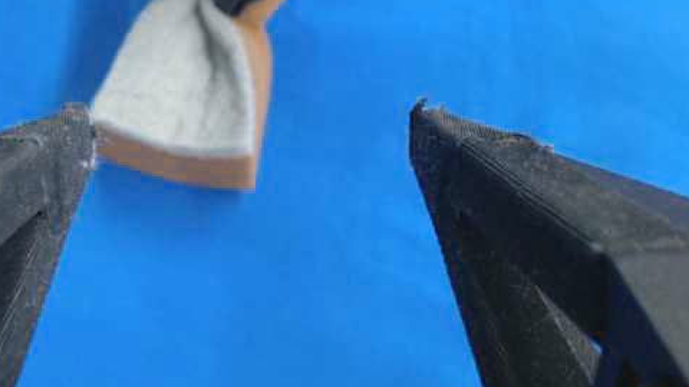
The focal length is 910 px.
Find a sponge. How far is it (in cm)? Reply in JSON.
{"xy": [180, 105], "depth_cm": 30.5}
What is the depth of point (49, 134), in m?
0.14
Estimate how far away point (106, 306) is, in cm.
31.1
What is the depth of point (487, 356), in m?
0.13
